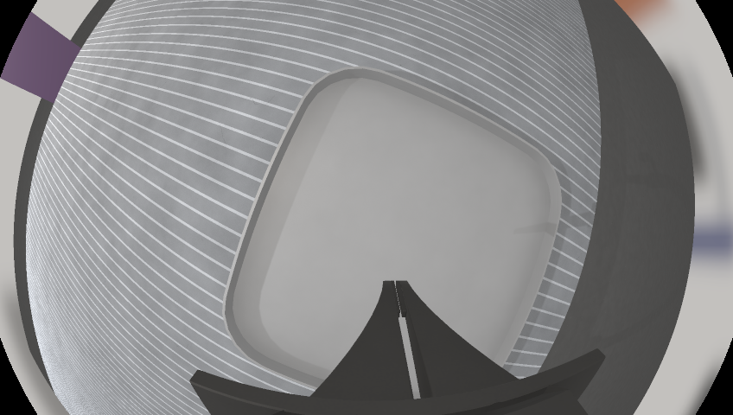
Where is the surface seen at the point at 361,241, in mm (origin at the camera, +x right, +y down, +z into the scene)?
(-4, 28, 197)

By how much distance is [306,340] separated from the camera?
0.189 metres

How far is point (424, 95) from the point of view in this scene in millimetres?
201

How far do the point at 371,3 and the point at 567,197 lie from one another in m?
0.325

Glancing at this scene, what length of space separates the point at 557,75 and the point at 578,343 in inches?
57.70

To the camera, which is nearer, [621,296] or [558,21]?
[558,21]

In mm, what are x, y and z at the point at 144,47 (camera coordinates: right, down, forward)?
(-341, -245, 199)

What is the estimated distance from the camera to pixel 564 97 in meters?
0.224

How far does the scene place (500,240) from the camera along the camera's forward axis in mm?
203

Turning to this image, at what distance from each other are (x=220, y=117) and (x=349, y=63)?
5.48 inches

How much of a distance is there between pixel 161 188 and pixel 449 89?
0.317 metres

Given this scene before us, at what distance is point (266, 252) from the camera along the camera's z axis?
0.630ft

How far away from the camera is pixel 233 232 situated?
7.65 inches

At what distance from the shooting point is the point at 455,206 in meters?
0.203

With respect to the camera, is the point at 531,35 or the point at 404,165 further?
the point at 531,35

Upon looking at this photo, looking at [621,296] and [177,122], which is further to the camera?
[621,296]

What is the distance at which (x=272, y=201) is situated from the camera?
19.5 cm
